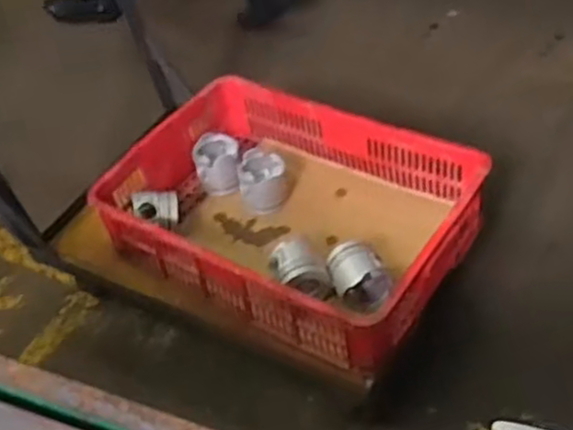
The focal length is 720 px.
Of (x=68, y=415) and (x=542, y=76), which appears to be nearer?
(x=68, y=415)

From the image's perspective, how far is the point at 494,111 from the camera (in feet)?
6.158

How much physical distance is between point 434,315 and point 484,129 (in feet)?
2.405

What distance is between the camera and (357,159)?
138.9cm

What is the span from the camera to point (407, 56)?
81.93 inches

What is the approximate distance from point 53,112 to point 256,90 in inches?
47.35

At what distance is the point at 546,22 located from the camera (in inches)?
83.78

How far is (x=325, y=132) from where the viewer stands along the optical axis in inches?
55.54

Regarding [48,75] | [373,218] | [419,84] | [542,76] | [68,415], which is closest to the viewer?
[68,415]

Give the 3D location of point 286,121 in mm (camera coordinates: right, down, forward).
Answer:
(1, -185, 1445)

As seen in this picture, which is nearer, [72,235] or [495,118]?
[72,235]

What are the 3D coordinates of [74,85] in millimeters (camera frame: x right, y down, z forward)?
(-689, -419, 2393)

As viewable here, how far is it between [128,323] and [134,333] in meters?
0.036

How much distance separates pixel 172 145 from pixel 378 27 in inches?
38.17

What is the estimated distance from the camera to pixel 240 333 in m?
1.269

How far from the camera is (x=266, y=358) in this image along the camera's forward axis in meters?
1.259

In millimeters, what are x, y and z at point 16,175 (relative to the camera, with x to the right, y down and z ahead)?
(-914, -133, 2467)

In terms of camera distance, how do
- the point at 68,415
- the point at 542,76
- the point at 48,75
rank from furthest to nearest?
the point at 48,75
the point at 542,76
the point at 68,415

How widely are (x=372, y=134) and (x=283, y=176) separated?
189mm

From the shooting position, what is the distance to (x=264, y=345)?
4.070 ft

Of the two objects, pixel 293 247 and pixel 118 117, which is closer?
pixel 293 247

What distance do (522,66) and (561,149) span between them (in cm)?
26.9

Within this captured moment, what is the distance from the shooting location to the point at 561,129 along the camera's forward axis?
70.12 inches
